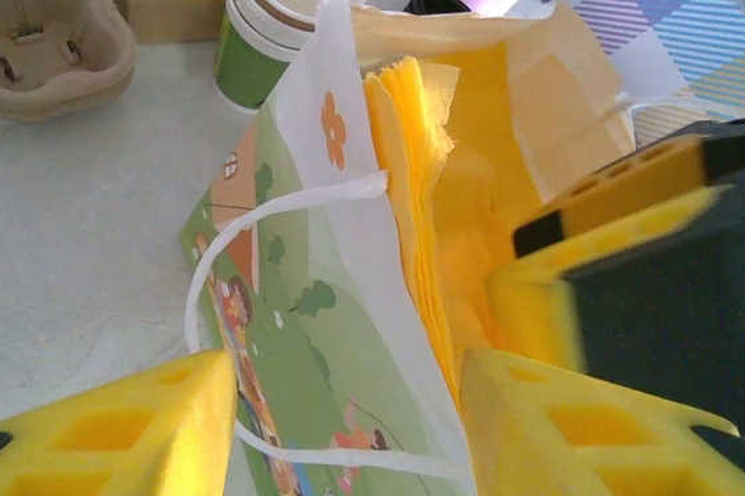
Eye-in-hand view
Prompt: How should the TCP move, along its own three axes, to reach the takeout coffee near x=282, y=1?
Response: You'd move 1 inch left, 1 inch up and 11 inches forward.

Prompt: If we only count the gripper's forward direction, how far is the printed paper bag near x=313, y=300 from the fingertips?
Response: 3 inches more.

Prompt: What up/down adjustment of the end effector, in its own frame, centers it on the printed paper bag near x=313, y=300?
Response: The up/down move of the end effector in its own frame that lines it up with the printed paper bag near x=313, y=300 is 2 inches down.

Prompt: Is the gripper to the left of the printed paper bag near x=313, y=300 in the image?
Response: No

